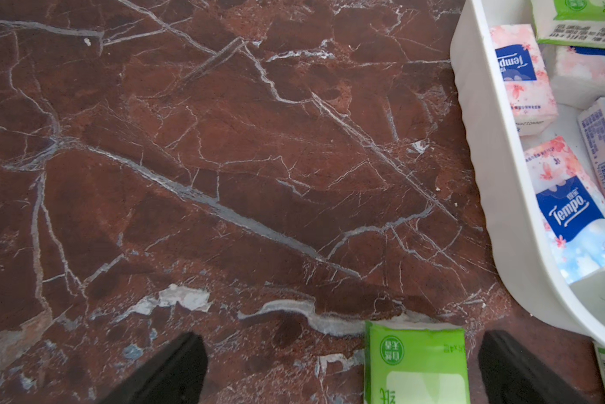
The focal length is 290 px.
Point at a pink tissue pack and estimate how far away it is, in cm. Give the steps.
Pixel: (523, 70)
Edges: (510, 25), (541, 131)
Size in pixels = √((541 - 510)² + (131 - 25)²) = 110 px
Real size ≈ 7.7 cm
Depth = focal length · real size / size in pixels = 290 · 7.7 / 110 = 20.3 cm
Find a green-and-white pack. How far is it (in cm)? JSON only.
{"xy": [416, 391], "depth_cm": 14.0}
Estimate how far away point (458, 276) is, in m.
0.19
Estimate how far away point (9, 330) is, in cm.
16.9
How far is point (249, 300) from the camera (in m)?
0.18
